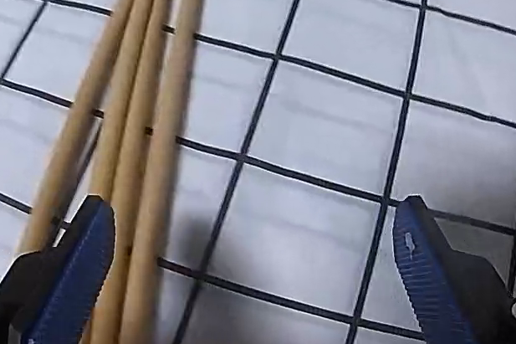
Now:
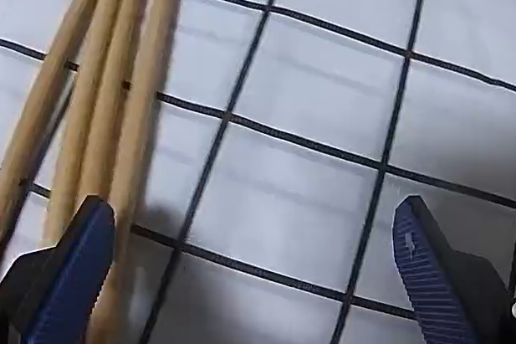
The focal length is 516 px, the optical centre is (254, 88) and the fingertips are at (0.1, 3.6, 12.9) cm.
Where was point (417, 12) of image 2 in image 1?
[415, 56]
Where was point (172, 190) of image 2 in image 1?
[193, 226]
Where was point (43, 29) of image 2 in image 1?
[69, 78]
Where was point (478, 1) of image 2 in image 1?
[472, 42]
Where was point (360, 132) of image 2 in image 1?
[364, 169]
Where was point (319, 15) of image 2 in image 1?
[324, 62]
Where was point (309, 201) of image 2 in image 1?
[319, 234]
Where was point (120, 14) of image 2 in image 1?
[141, 64]
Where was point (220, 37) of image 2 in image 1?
[233, 84]
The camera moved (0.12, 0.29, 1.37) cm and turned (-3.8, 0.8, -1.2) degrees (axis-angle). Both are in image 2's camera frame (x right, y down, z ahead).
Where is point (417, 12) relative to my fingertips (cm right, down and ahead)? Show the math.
Match in image 1: (415, 56)
Lens distortion: too large to triangulate
Estimated depth ≈ 16.4 cm
Right of the camera ≈ 5.4 cm
Down from the camera ≈ -2.5 cm
Offset = (right, down, depth) − fingertips = (5.4, -2.5, 16.4) − (0.1, 3.6, 12.9) = (5.3, -6.1, 3.5) cm
Between the fingers? no
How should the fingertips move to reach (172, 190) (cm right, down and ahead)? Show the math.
Match in image 1: (193, 226)
Lens distortion: small
Without the rotation = (193, 226) rotated by (3.8, -0.8, 1.2) degrees = (184, 189)
Parallax in x = 184 − 172 = 12 px
Pixels from centre = 184 − 254 = -70 px
Depth = (focal length × move right − pixels from centre × move ahead) / parallax = (516 × 0.12 − (-70) × 1.37) / 12 = (61.92 − (-95.9)) / 12 = 157.82 / 12 = 13.2 cm
Right of the camera = (x − centre x) × depth / focal length = (172 − 254) × 13.2 / 516 = -2.1 cm
Down from the camera = (y − centre y) × depth / focal length = (190 − 88) × 13.2 / 516 = 2.6 cm
Offset = (right, down, depth) − fingertips = (-2.1, 2.6, 13.2) − (0.1, 3.6, 12.9) = (-2.2, -1.0, 0.3) cm
Between the fingers? maybe
